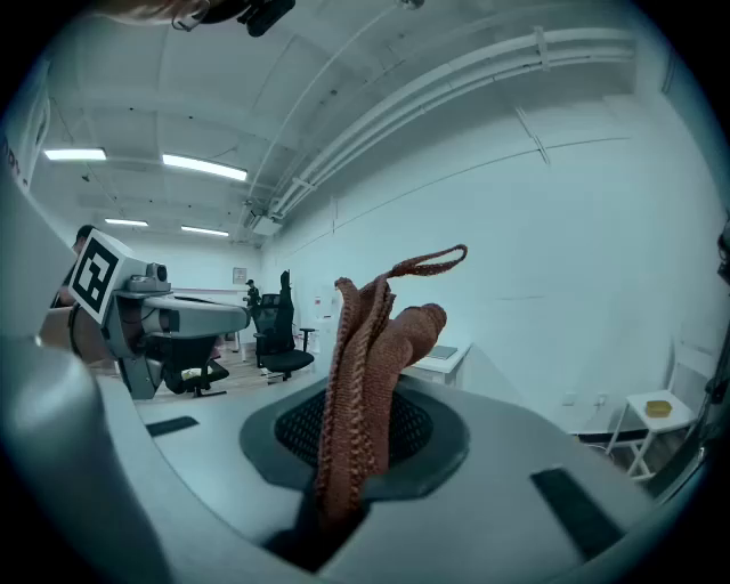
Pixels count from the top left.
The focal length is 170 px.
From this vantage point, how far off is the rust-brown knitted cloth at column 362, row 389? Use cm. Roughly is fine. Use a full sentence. The camera sees the rust-brown knitted cloth at column 362, row 389 at a depth of 7 centimetres.
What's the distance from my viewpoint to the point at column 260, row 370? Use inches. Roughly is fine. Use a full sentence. The distance from the camera to the point at column 260, row 370 is 91 inches.
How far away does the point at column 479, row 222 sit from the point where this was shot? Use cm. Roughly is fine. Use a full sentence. From where the picture was taken, the point at column 479, row 222 is about 115 centimetres away.
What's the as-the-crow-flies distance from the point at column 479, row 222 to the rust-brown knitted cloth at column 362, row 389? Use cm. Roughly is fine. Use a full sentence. The segment joining the point at column 479, row 222 and the rust-brown knitted cloth at column 362, row 389 has a length of 149 centimetres.
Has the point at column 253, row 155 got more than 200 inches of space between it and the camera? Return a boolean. False
